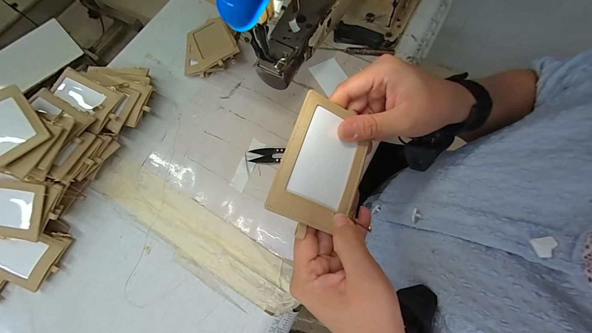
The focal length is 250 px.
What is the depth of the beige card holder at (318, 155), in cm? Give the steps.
Opposite edges: (345, 109), (298, 238)
Real size ~ 11.7 cm
Size in the image = sqrt((345 - 298)**2 + (238 - 109)**2) = 137 px
Distance from the camera = focal length * real size / size in the image = 250 * 11.7 / 137 = 21.4 cm
